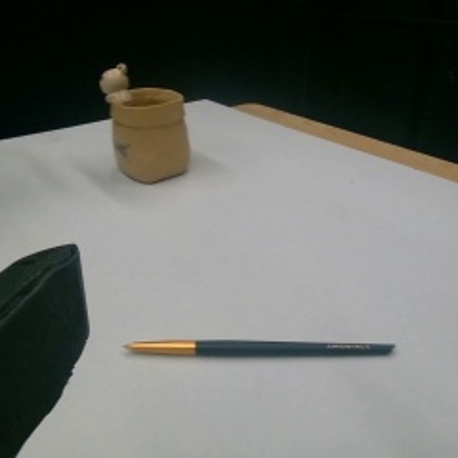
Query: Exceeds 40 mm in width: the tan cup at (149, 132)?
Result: Yes
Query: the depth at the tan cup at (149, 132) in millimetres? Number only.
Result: 393
